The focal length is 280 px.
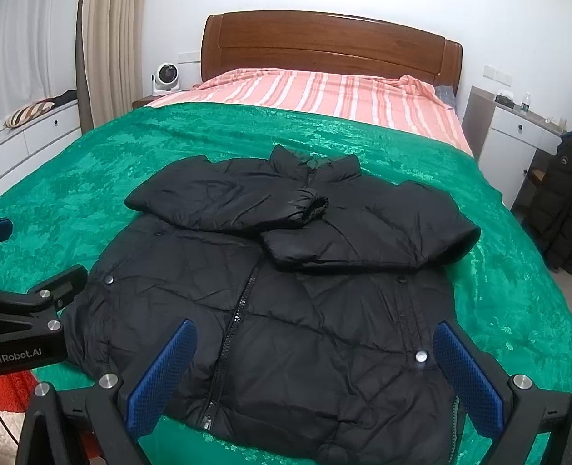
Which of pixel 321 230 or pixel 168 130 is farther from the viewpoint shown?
pixel 168 130

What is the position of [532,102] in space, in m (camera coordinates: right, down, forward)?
(1.974, -1.097, 1.421)

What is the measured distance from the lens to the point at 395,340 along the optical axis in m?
0.27

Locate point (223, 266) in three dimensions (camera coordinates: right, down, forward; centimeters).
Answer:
(-8.0, 4.3, 35.0)

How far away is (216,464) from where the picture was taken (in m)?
0.20

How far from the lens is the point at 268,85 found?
1.48 m

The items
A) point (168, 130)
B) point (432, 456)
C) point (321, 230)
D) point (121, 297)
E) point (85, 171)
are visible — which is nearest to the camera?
point (432, 456)

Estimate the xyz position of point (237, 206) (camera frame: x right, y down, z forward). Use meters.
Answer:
(-0.081, -0.043, 0.460)

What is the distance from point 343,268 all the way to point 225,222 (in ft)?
0.61

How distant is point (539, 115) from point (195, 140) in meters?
2.55

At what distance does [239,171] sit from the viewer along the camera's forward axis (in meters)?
0.61

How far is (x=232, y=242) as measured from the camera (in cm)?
39.4

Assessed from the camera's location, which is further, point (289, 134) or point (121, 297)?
point (289, 134)

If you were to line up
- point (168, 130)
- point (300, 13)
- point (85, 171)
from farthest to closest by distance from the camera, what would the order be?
1. point (300, 13)
2. point (168, 130)
3. point (85, 171)

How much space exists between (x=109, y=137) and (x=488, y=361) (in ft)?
3.67

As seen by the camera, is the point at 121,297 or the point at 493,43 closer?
the point at 121,297

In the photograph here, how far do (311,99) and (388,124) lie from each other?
0.45m

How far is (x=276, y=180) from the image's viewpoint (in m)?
0.60

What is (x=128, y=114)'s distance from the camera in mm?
1166

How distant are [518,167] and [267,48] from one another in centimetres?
194.6

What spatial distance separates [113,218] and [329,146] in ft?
2.15

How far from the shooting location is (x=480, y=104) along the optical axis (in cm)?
144.1

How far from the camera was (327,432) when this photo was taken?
20.7 cm
